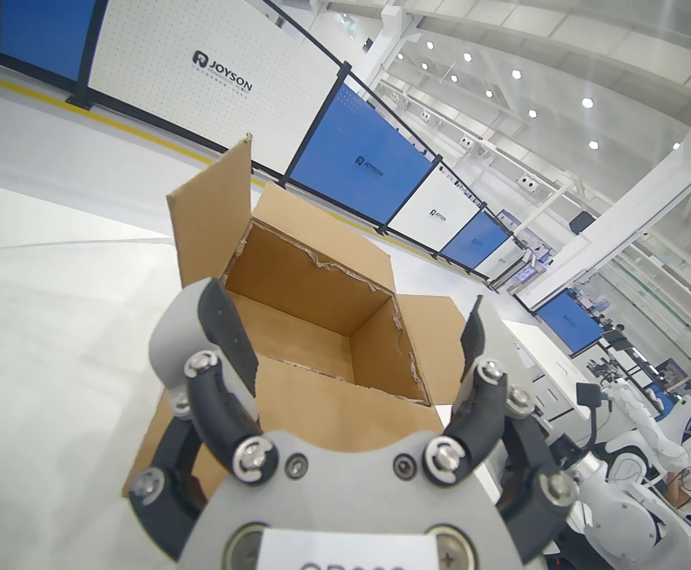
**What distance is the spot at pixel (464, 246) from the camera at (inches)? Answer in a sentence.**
The spot at pixel (464, 246) sits 174.9 in from the camera.

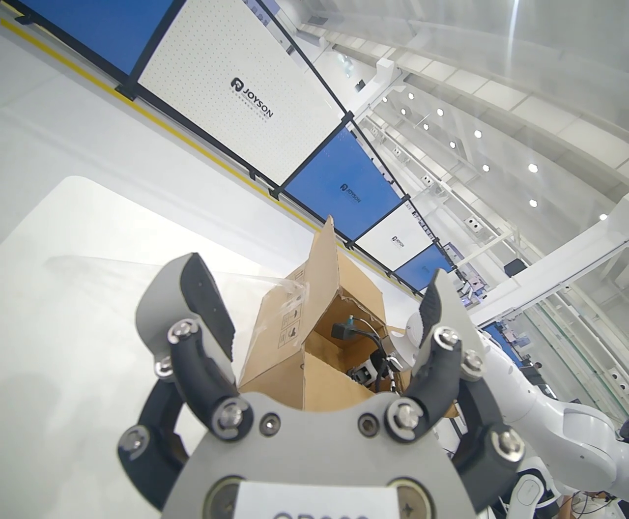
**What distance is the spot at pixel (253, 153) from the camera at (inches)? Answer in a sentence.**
The spot at pixel (253, 153) sits 90.1 in from the camera.

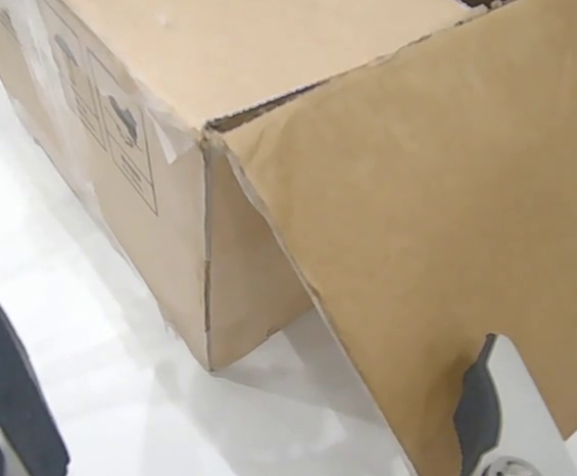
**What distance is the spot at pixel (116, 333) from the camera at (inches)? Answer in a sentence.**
The spot at pixel (116, 333) sits 9.9 in from the camera.

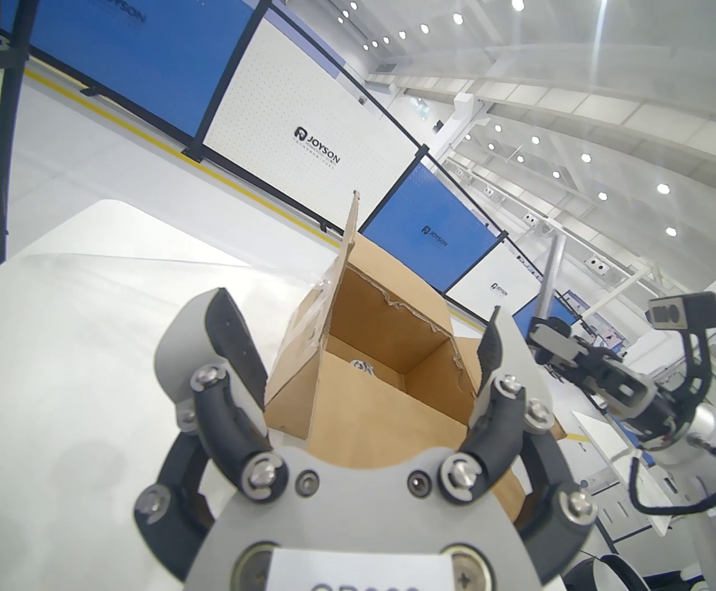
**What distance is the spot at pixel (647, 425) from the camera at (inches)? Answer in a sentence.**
The spot at pixel (647, 425) sits 9.4 in from the camera.

